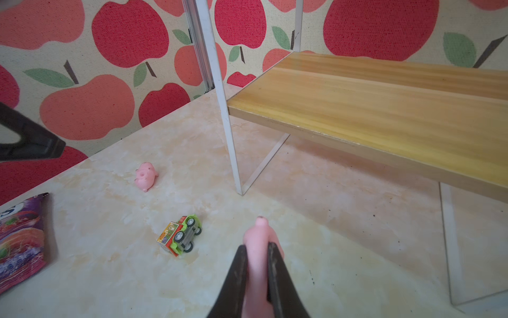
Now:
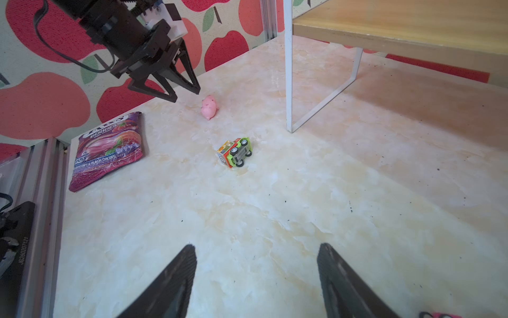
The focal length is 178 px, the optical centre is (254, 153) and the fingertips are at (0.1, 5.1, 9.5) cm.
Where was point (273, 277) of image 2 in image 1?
out of view
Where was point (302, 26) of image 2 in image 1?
[237, 109]
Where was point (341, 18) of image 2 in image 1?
[272, 102]
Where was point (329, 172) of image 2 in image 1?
[285, 238]
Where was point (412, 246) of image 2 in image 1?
[372, 310]
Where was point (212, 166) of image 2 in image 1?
[153, 259]
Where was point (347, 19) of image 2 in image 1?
[277, 104]
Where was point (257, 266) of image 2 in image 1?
out of view
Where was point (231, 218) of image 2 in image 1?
out of view
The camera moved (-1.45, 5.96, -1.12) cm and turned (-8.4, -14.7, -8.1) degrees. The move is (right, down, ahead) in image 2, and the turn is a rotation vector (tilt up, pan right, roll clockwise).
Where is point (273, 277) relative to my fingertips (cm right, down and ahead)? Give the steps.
Match in image 1: out of view, so can't triangulate
Estimated depth ≈ 19.3 cm
Right of the camera ≈ 2.0 cm
Down from the camera ≈ 12.5 cm
From the fingertips = (right, down, depth) - fingertips = (2.0, 12.5, 19.3) - (0.1, 5.1, 9.5) = (1.9, 7.4, 9.8) cm
Between the fingers? no
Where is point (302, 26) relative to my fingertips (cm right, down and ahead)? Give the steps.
Match in image 1: (237, 109)
Lens distortion: small, but non-square pixels can throw off triangulation
Estimated depth ≈ 19.9 cm
Right of the camera ≈ 5.3 cm
Down from the camera ≈ -13.2 cm
From the fingertips = (right, down, depth) - fingertips = (5.3, -13.2, 19.9) - (0.1, 5.1, 9.5) = (5.2, -18.3, 10.4) cm
Between the fingers? no
